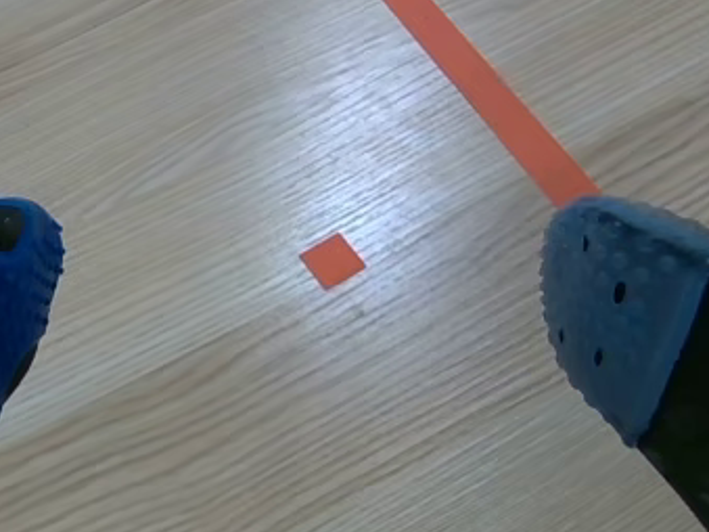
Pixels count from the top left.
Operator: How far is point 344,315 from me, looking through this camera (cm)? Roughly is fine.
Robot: Maybe 33cm.
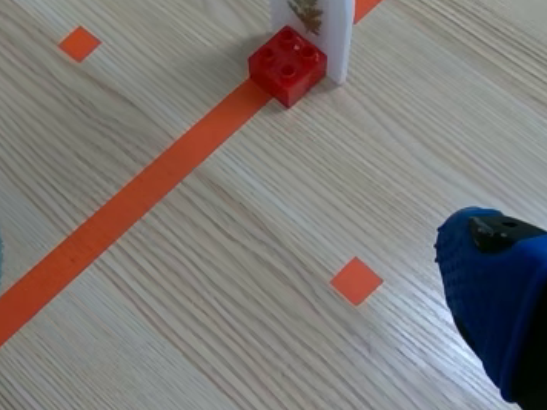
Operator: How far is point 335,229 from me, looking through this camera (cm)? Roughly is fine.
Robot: Maybe 32cm.
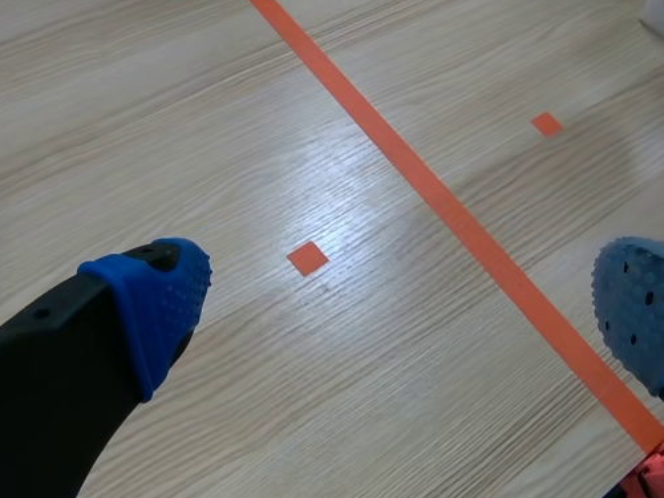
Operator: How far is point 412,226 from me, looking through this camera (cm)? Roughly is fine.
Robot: Maybe 36cm.
